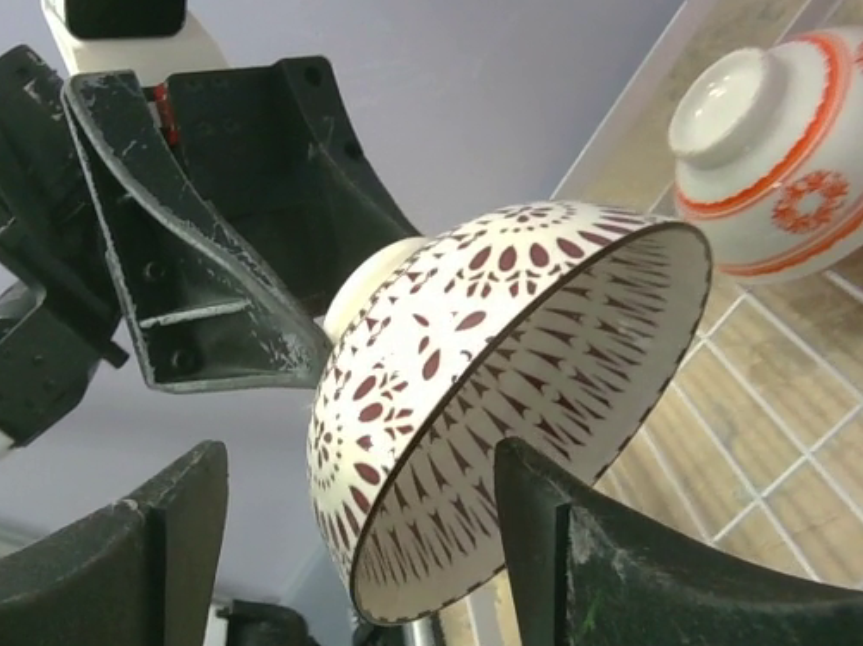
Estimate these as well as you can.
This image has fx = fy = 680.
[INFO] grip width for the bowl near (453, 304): 8.8 centimeters
